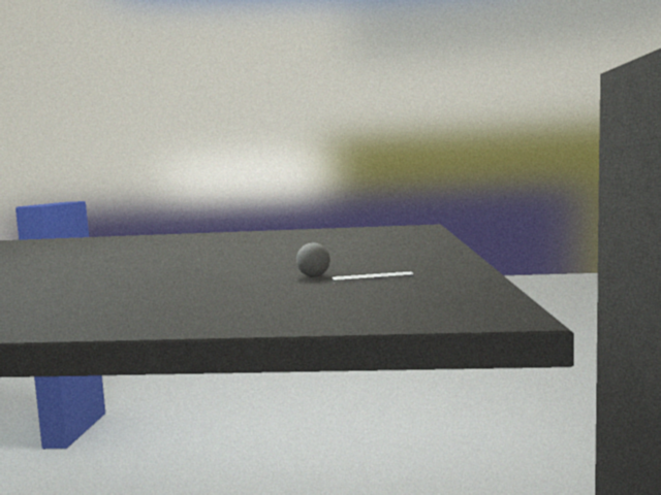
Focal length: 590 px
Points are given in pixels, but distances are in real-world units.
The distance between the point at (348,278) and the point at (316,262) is 4.8 cm.
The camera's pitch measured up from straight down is 83°.
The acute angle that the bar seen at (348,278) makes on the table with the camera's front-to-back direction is 82°.
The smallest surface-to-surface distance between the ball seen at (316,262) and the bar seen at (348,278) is 2.3 cm.
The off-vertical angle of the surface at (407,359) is 0°.
